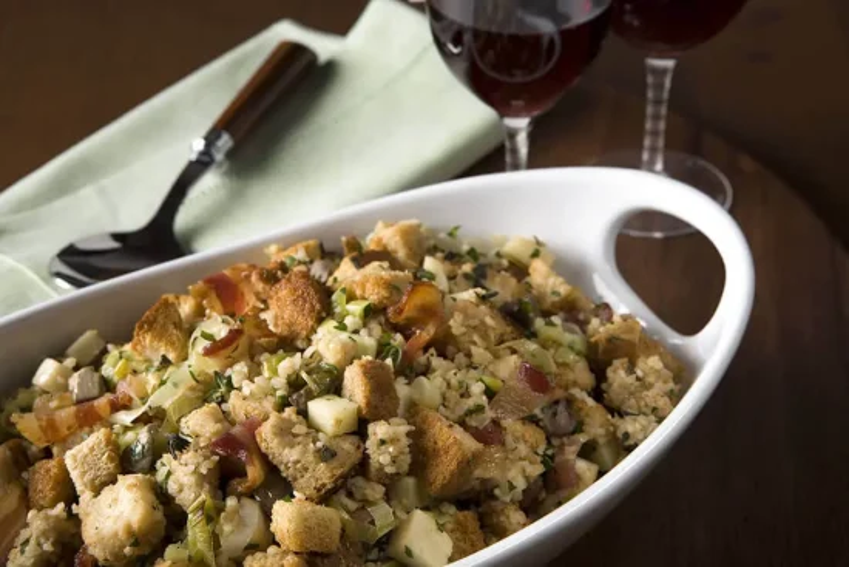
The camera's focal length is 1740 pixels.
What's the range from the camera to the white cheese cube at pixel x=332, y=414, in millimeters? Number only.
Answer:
590
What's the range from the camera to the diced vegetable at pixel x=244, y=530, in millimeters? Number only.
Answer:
580
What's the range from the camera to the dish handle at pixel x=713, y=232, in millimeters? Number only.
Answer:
670
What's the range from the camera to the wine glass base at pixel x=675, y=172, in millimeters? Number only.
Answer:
867
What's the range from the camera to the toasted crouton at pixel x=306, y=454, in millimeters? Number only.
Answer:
580
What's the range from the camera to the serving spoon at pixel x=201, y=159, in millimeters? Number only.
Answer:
835
